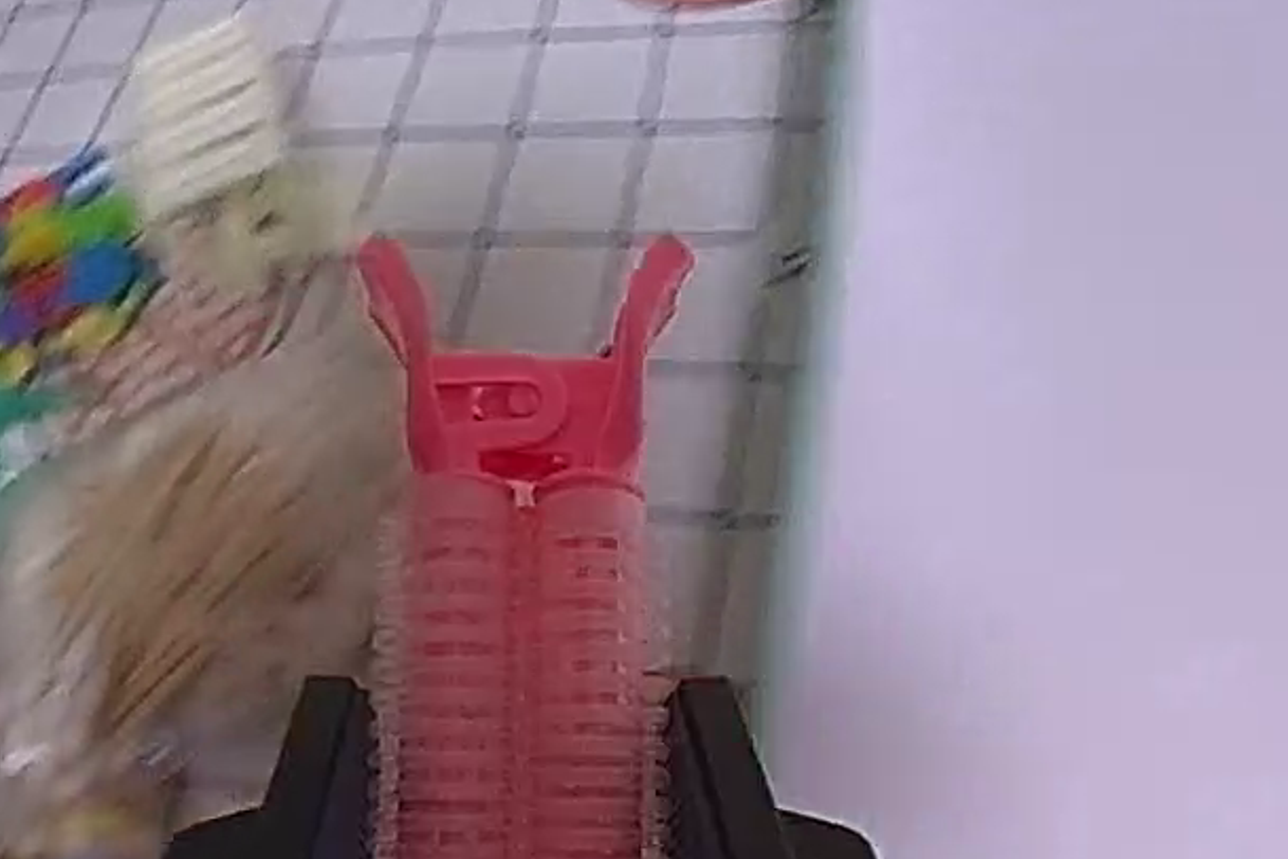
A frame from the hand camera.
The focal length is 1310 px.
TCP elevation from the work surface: 7.8 centimetres
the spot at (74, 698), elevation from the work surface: 3.7 centimetres
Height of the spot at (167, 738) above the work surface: 2.1 centimetres
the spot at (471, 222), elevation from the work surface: 0.0 centimetres
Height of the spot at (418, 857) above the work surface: 9.5 centimetres
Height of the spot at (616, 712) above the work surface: 9.3 centimetres
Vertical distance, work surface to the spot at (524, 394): 10.0 centimetres
